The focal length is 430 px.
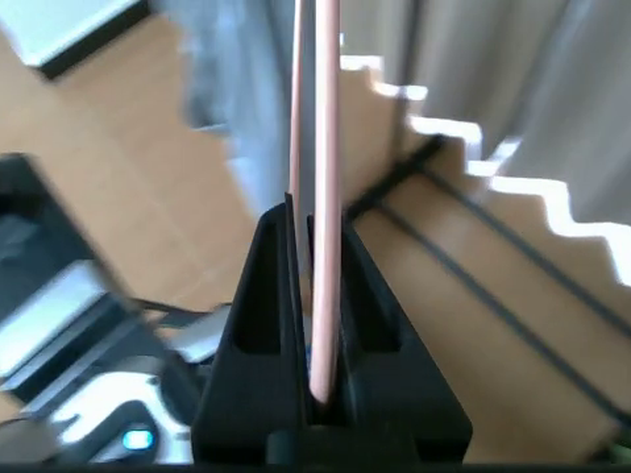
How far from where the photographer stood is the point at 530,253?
1.033 metres

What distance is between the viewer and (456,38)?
0.953 m

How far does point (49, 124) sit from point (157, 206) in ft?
1.901

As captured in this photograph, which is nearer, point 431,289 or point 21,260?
point 21,260

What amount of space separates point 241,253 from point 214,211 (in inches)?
6.09

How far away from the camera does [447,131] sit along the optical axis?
1.181m

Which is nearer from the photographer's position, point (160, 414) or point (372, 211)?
point (160, 414)

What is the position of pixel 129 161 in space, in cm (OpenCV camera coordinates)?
(-57.4, -23.3, 127.2)

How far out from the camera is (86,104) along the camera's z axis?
4.563 ft

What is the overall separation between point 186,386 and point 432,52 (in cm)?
96.0

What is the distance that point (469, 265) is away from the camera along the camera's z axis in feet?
3.413

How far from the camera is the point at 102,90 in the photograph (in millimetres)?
1414

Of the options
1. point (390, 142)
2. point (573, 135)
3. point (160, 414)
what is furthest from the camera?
point (390, 142)

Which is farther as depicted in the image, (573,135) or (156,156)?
(156,156)

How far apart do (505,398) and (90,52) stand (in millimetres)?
1699

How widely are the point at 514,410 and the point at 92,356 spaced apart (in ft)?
2.764

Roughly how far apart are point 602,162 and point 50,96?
165.4cm

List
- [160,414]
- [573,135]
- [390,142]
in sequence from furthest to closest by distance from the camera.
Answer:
[390,142]
[573,135]
[160,414]

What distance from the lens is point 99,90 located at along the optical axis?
55.72 inches

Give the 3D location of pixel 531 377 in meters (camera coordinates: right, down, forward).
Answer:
(0.449, 0.295, 0.932)

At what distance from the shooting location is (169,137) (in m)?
1.291

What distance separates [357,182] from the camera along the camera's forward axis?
1.161 metres

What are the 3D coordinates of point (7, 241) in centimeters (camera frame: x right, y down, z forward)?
(-34.2, 0.6, 44.0)
